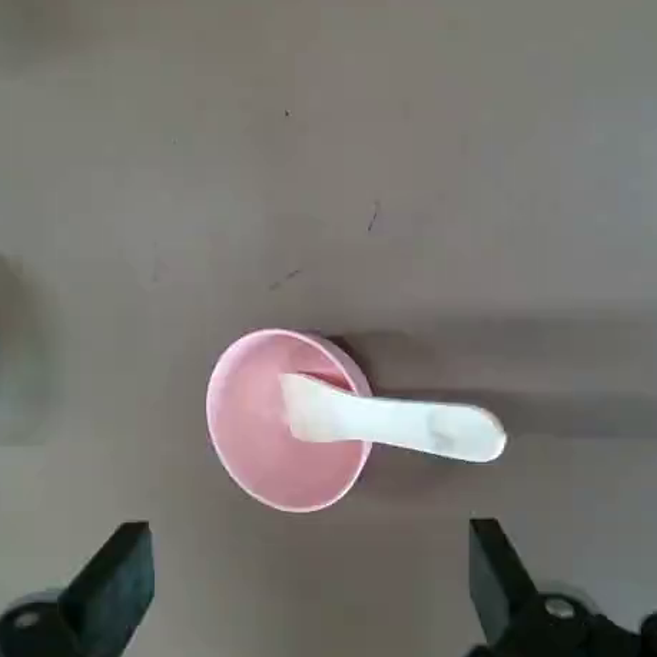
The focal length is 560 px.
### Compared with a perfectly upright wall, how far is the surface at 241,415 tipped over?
26°

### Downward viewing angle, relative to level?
61°

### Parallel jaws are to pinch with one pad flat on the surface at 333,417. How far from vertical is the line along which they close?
33°

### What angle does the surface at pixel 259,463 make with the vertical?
28°

